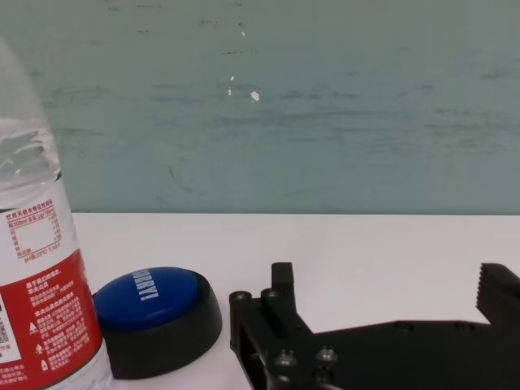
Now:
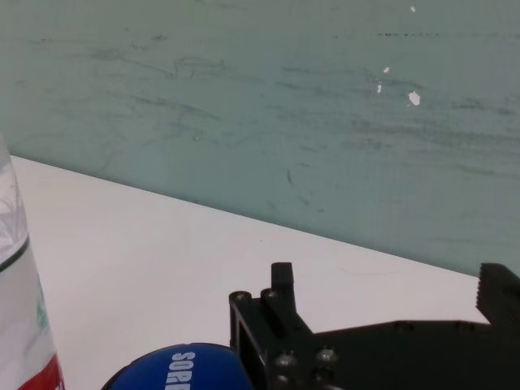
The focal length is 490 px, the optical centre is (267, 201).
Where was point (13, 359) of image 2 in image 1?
[64, 235]
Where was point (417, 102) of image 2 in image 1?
[257, 98]
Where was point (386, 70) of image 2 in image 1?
[232, 78]
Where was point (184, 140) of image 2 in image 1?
[69, 158]
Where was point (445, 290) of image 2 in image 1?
[300, 225]
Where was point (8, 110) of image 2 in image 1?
out of view
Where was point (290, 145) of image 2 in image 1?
[168, 145]
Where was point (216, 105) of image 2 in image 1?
[97, 123]
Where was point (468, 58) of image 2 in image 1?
[285, 64]
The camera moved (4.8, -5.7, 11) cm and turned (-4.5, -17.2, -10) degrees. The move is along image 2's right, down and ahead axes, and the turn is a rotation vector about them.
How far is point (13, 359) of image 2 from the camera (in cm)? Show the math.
In image 1: (64, 235)
Lens distortion: small
Corrected for the turn = (64, 235) rotated by (4.5, 17.2, 10) degrees = (222, 174)
Parallax in x = 222 - 13 = 209 px
Pixels from centre = 222 - 267 = -45 px
Depth = (focal length × move right - pixels from centre × move ahead) / parallax = (490 × 4.8 - (-45) × 11) / 209 = (2352 - (-495)) / 209 = 2847 / 209 = 13.6 cm
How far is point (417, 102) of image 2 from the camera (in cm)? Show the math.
In image 1: (257, 98)
Lens distortion: small
Corrected for the turn = (257, 98) rotated by (4.5, 17.2, 10) degrees = (432, 64)
Parallax in y = 64 - 102 = -38 px
Pixels from centre = 64 - 201 = -137 px
Depth = (focal length × move down - pixels from centre × move ahead) / parallax = (490 × (-5.7) - (-137) × 11) / (-38) = (-2793 - (-1507)) / (-38) = -1286 / (-38) = 33.8 cm
